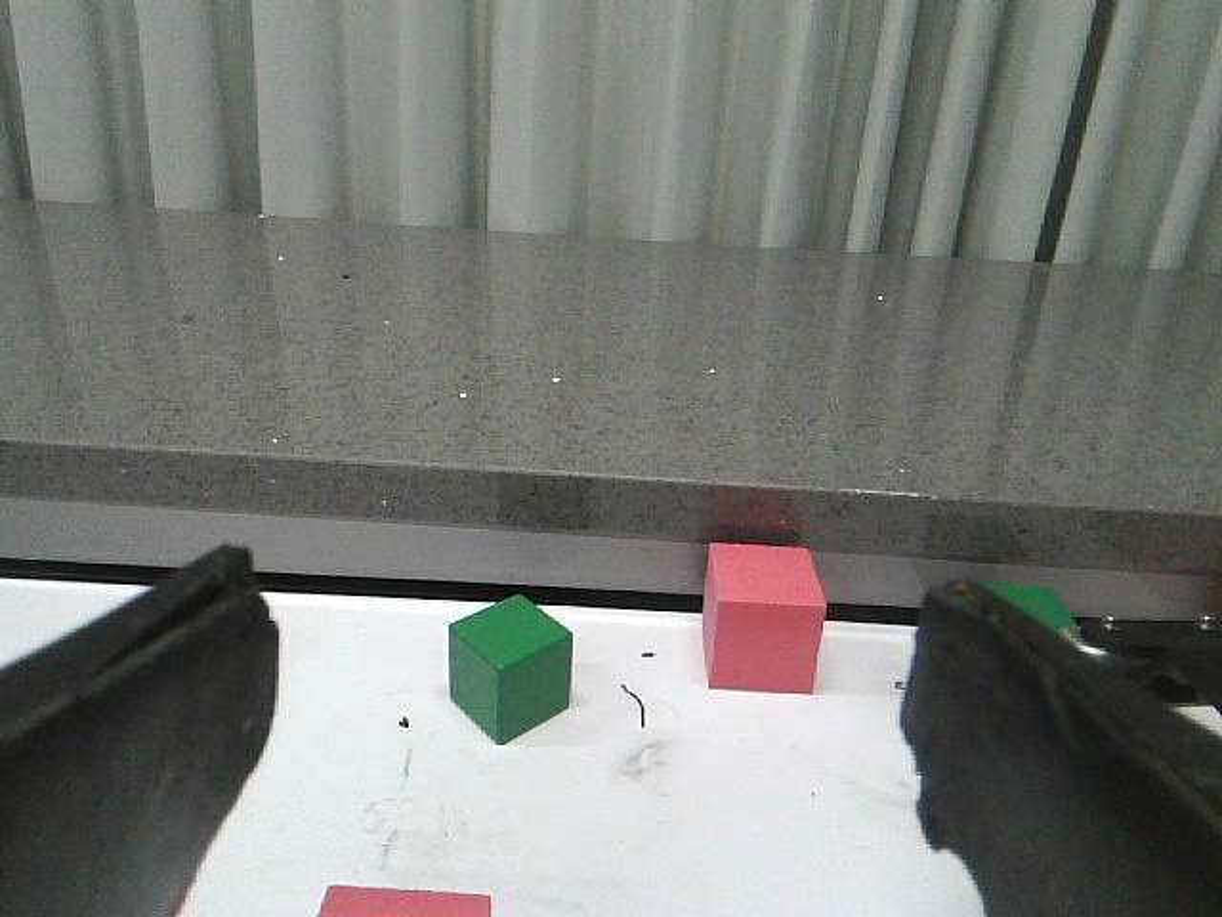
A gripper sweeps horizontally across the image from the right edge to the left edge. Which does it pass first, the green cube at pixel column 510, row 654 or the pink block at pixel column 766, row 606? the pink block
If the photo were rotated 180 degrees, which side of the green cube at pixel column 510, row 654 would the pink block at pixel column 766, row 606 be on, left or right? left
